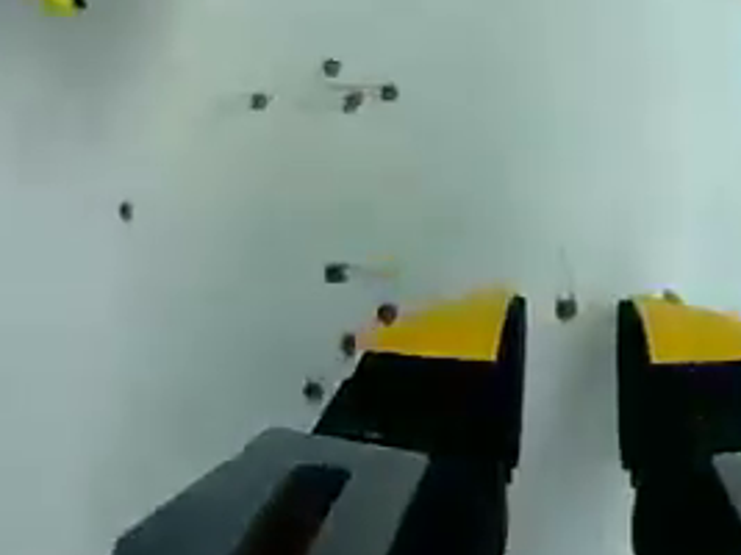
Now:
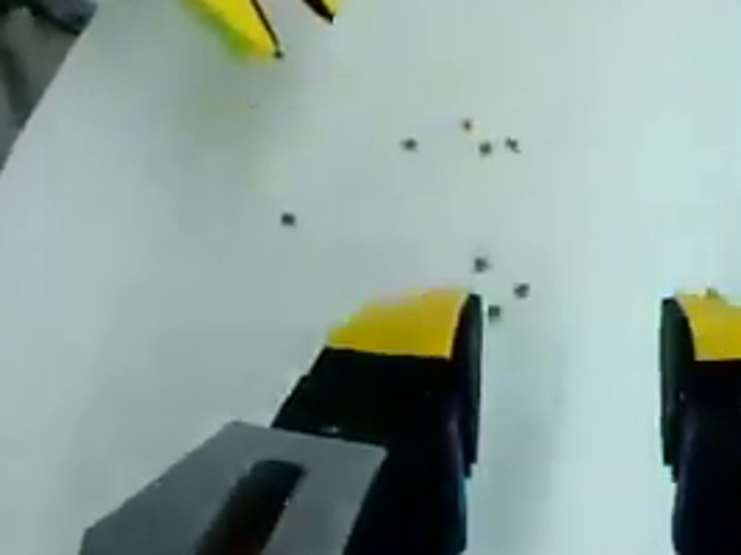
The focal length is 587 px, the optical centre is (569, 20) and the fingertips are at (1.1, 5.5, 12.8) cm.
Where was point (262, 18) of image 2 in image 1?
out of view
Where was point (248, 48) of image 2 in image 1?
[49, 0]
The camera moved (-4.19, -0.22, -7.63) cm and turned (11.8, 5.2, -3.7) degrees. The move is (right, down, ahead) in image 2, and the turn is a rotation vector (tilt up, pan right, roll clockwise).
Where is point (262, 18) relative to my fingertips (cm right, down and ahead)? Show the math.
In image 1: out of view, so can't triangulate
Estimated depth ≈ 16.7 cm
Right of the camera ≈ -9.7 cm
Down from the camera ≈ -0.1 cm
From the fingertips = (right, down, depth) − fingertips = (-9.7, -0.1, 16.7) − (1.1, 5.5, 12.8) = (-10.8, -5.6, 3.9) cm
Between the fingers? no
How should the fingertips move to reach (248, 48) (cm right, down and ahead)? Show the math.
In image 1: (49, 0)
Lens distortion: too large to triangulate
Estimated depth ≈ 16.5 cm
Right of the camera ≈ -10.1 cm
Down from the camera ≈ 0.9 cm
From the fingertips = (right, down, depth) − fingertips = (-10.1, 0.9, 16.5) − (1.1, 5.5, 12.8) = (-11.2, -4.6, 3.7) cm
Between the fingers? no
